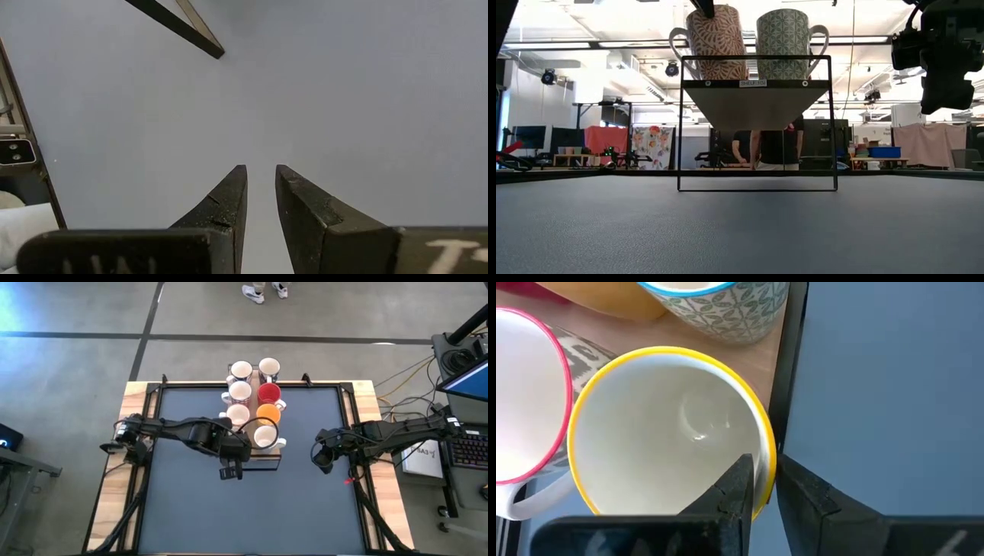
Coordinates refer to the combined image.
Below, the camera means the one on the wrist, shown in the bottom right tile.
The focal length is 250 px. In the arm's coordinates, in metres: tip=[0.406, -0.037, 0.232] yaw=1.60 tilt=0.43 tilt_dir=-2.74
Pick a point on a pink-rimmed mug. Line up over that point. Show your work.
Pink-rimmed mug: at (526, 404)
Spot straight below the gripper: (778, 443)
Gap right in the image ~ -0.134 m
Gap up in the image ~ 0.031 m
Image right, in the arm's axes = (cos(yaw), sin(yaw)) = (cos(1.60), sin(1.60)) = (-0.029, 1.000)
Image up, in the arm's axes = (-sin(yaw), cos(yaw)) = (-1.000, -0.029)
Move = gap right * image right + gap up * image up = -0.134 * (-0.029, 1.000) + 0.031 * (-1.000, -0.029) = (-0.027, -0.135) m
Target = tip + move = (0.406, -0.037) + (-0.027, -0.135) = (0.379, -0.172) m
Distance to move = sqrt((-0.027)**2 + (-0.135)**2) = 0.138 m
Already lined up (within 0.02 m)? 0.138 >= 0.02, so no
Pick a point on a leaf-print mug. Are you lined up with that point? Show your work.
Leaf-print mug: at (725, 308)
Spot straight below the gripper: (778, 443)
Gap right in the image ~ -0.020 m
Gap up in the image ~ 0.076 m
Image right, in the arm's axes = (cos(yaw), sin(yaw)) = (cos(1.60), sin(1.60)) = (-0.029, 1.000)
Image up, in the arm's axes = (-sin(yaw), cos(yaw)) = (-1.000, -0.029)
Move = gap right * image right + gap up * image up = -0.020 * (-0.029, 1.000) + 0.076 * (-1.000, -0.029) = (-0.075, -0.022) m
Target = tip + move = (0.406, -0.037) + (-0.075, -0.022) = (0.331, -0.059) m
Distance to move = sqrt((-0.075)**2 + (-0.022)**2) = 0.078 m
Lined up (within 0.02 m)? 0.078 >= 0.02, so no
